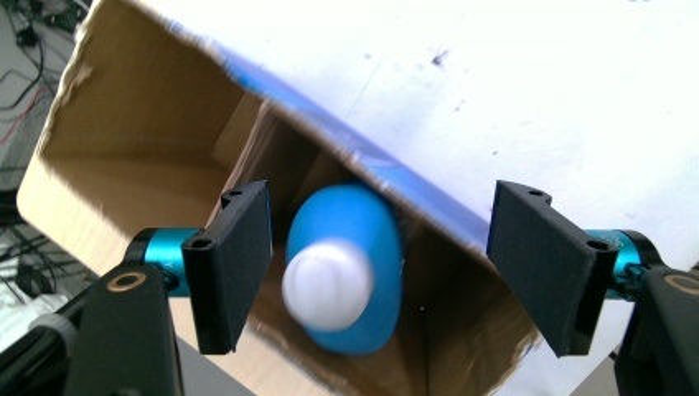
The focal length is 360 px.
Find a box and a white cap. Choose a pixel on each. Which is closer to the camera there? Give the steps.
Box: at (175, 124), depth ≈ 27.7 cm
White cap: at (328, 276), depth ≈ 13.2 cm
Compare the depths: 13.2 < 27.7
Closer: white cap
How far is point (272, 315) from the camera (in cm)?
19.3
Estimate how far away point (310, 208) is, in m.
0.165
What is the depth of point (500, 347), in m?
0.176
